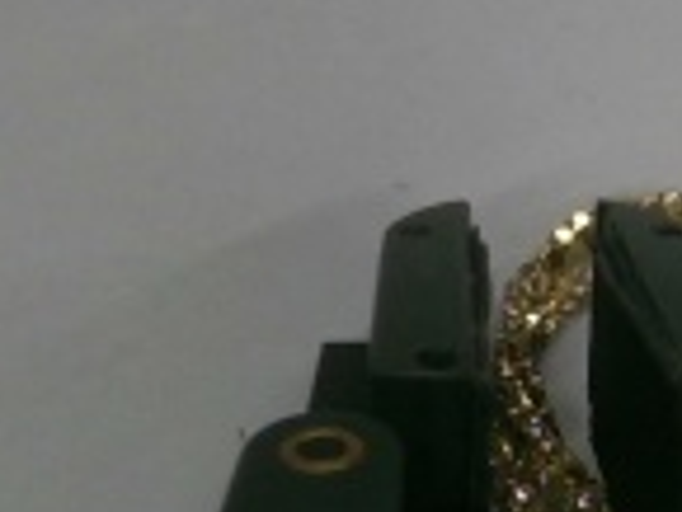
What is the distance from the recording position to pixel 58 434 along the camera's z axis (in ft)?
0.371

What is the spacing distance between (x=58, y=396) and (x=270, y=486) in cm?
5.4

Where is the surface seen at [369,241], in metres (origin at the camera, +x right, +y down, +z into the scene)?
(0.004, -0.002, 0.122)

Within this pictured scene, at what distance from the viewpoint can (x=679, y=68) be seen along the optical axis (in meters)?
0.133

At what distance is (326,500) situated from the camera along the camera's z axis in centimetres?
6.6

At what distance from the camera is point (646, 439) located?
80 millimetres

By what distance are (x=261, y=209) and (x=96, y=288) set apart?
21 mm

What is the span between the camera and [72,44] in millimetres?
132

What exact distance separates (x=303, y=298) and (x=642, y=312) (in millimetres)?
47

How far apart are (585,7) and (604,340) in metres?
0.062

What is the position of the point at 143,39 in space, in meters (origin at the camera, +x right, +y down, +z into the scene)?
(-0.025, -0.028, 0.133)

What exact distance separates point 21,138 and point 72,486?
4.3cm

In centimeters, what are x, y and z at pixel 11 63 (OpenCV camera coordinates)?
(-4.1, -2.4, 13.1)

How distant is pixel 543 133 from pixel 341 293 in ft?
0.111

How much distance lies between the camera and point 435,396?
75mm

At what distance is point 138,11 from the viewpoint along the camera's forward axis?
5.29 inches

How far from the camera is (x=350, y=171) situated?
126mm

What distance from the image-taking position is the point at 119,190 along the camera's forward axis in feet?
0.408
